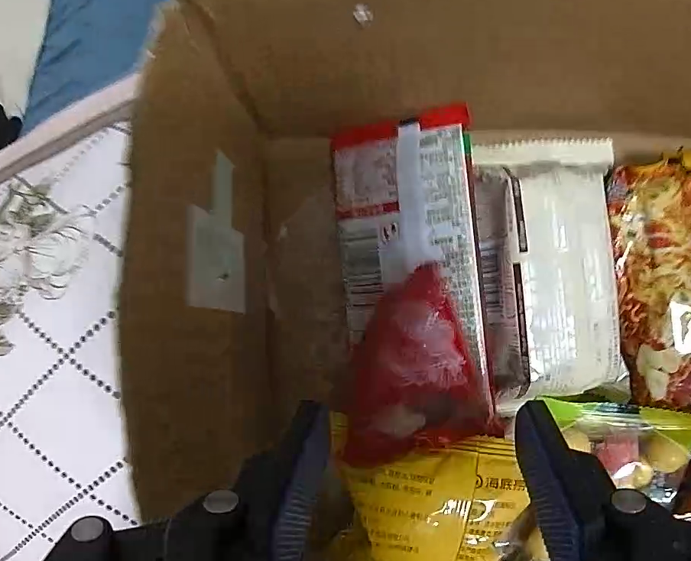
**how far apart the spot at pixel 367,250 and the spot at pixel 222,111
I need it in mm. A rough figure will do. Spell it out.**
seventy-eight millimetres

**Tell me the distance between the camera and the spot at pixel 613,110. I need it in mm. A rough figure will do. Spell it out.**
one hundred sixty-six millimetres

**What's the depth to the spot at pixel 367,250 in mm? A rough figure will do. Spell it out.**
one hundred eighty-five millimetres

**Camera distance of the spot at pixel 222,111 in mm? A rough figure will do. Spell it out.**
one hundred forty-six millimetres

**Find the real distance, not the image one, between the spot at pixel 613,110 and the spot at pixel 79,330. I need it in mm. A rough figure will do. Spell it out.**
two hundred sixty-one millimetres

**Does the gap between the lens and the spot at pixel 211,483 exceed 80 millimetres? (Y/N)**
Y

**Distance between the spot at pixel 141,292 and the spot at pixel 211,483 please
I need it in mm. A rough figure will do. Spell it out.**
sixty-one millimetres

**Judging by depth only, is the spot at pixel 141,292 nearer to the viewer than the spot at pixel 79,330? (Y/N)**
Y

